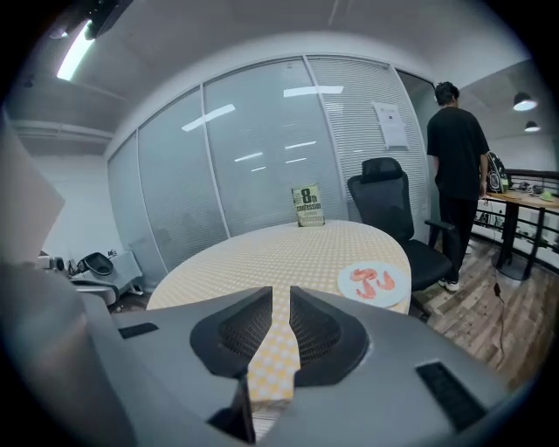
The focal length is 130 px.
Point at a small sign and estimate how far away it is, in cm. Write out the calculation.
Location: (307, 207)
Opposite edges: (295, 209), (321, 204)
Size in the image = √((321 − 295)² + (209 − 204)²) = 26 px
Actual size ≈ 16.2 cm
Distance = focal length × actual size / size in the image = 130 × 16.2 / 26 = 81.0 cm
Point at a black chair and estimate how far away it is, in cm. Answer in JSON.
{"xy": [384, 196], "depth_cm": 83.5}
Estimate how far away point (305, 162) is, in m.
1.035
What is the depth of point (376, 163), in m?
0.804
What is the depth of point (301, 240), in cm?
60.9
